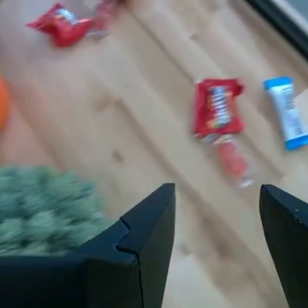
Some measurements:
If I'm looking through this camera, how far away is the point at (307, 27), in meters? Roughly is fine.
Close to 0.34 meters.
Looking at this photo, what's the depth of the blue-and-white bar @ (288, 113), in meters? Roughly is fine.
Roughly 0.32 meters from the viewpoint.
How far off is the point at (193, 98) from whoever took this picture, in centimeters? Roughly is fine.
Roughly 37 centimeters.
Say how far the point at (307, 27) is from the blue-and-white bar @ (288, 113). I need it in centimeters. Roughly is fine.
roughly 13 centimeters
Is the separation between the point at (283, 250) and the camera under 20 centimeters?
Yes
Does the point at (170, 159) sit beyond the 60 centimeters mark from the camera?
No
